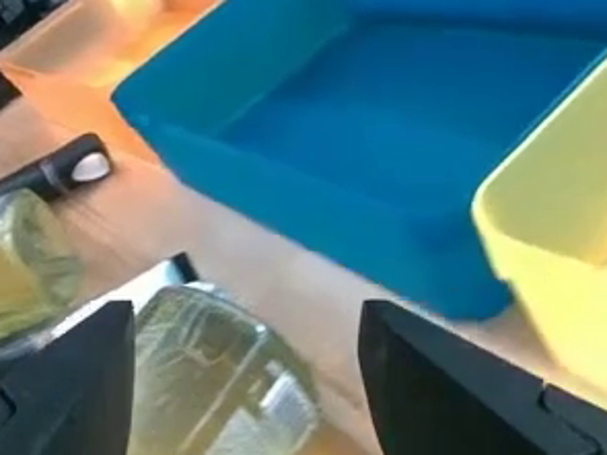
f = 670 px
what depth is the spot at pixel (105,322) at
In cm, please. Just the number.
9.1
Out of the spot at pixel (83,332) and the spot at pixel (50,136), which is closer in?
spot at pixel (83,332)
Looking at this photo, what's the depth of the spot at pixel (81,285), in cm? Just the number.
36.5
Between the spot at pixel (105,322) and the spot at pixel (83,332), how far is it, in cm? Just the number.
0.4
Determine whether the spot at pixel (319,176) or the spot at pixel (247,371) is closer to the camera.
spot at pixel (247,371)
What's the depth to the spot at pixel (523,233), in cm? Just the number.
22.3
